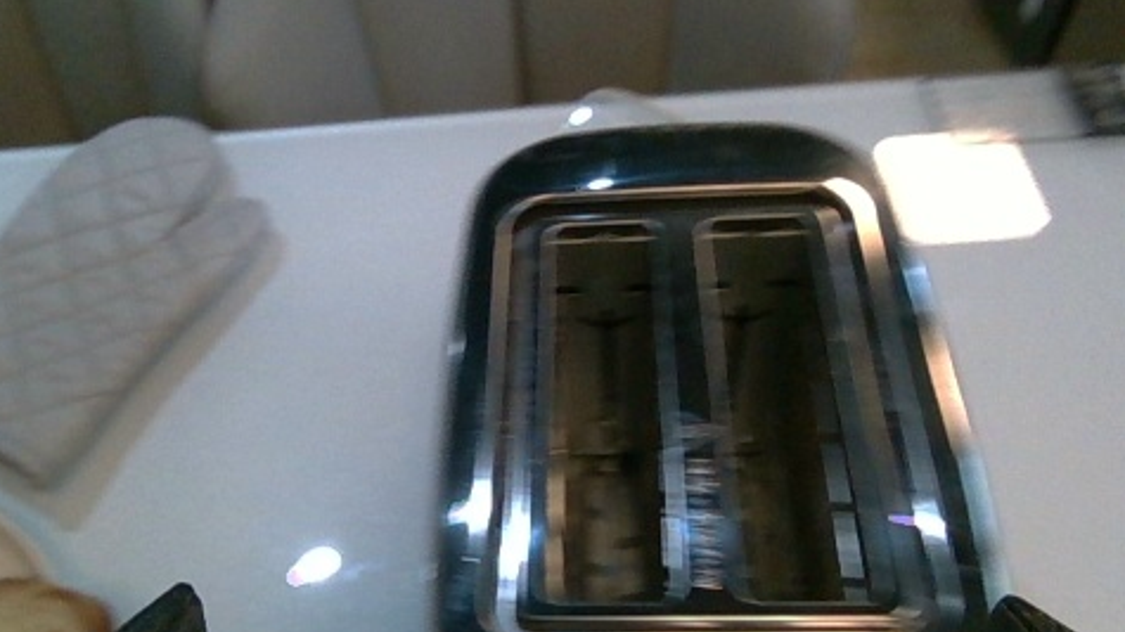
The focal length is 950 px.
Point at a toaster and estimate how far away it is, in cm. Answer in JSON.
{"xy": [716, 574], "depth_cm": 24.8}
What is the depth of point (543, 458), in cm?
28.0
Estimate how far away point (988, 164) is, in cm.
59.4
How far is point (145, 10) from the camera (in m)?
0.744
